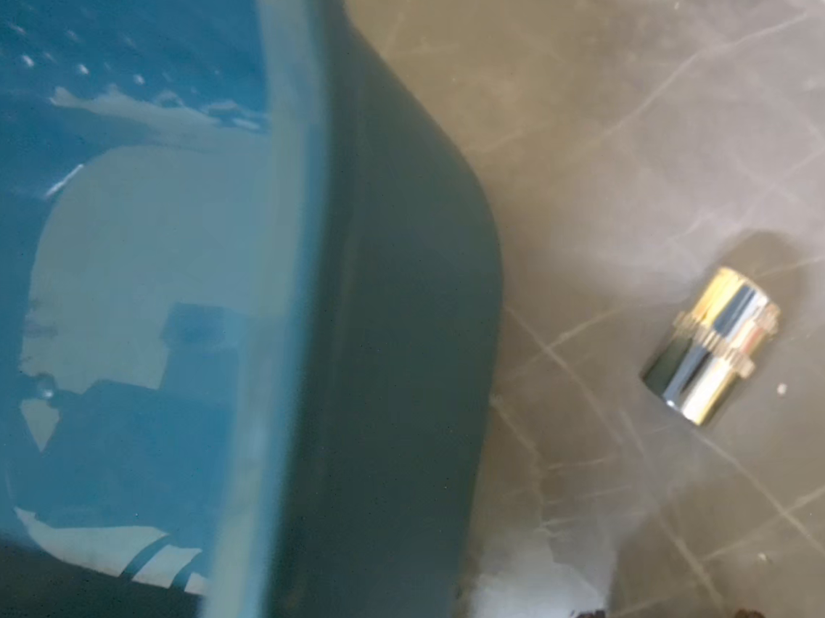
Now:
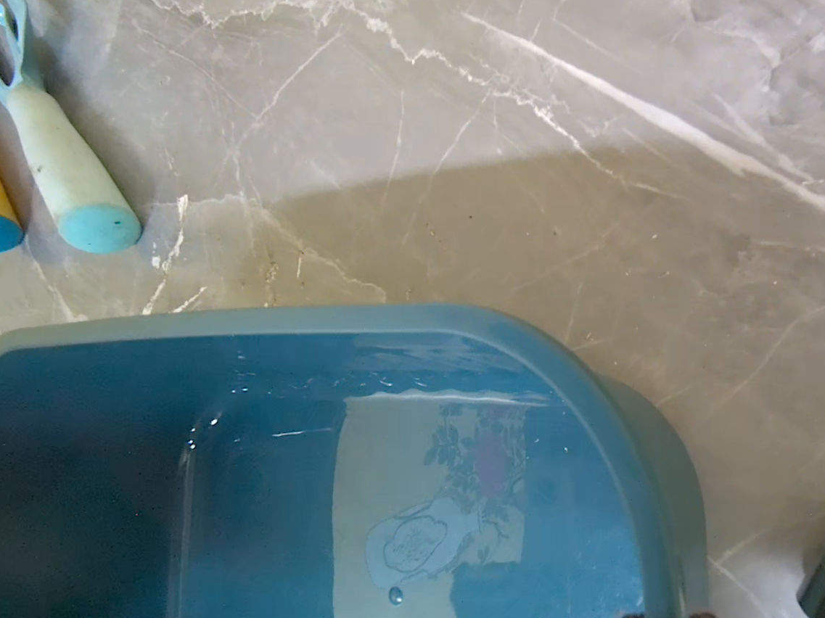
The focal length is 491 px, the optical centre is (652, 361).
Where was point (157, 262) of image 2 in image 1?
out of view
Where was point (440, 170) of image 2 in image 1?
out of view
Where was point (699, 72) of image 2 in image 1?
out of view
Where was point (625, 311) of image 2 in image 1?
[479, 14]
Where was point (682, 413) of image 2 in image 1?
[535, 155]
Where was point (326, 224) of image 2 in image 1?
out of view
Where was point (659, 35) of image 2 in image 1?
out of view
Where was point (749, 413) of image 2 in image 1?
[620, 164]
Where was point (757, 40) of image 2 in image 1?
out of view
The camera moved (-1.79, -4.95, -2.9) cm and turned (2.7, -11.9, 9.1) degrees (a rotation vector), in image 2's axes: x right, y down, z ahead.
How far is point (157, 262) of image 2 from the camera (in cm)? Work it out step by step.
In image 1: out of view, so can't triangulate
Depth ~ 22.9 cm
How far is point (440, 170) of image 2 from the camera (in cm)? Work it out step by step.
In image 1: out of view, so can't triangulate
Depth ~ 17.8 cm
